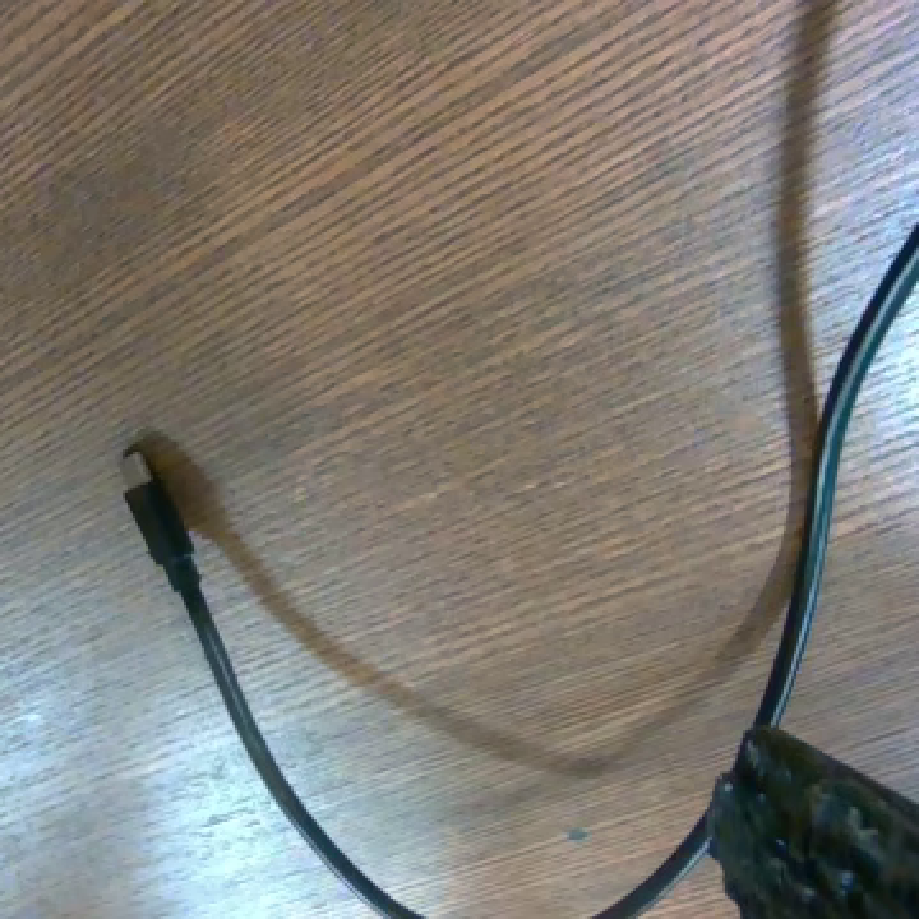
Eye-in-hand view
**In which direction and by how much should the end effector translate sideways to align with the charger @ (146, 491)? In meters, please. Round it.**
0.04 m left

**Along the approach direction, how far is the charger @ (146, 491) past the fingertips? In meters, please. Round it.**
0.09 m

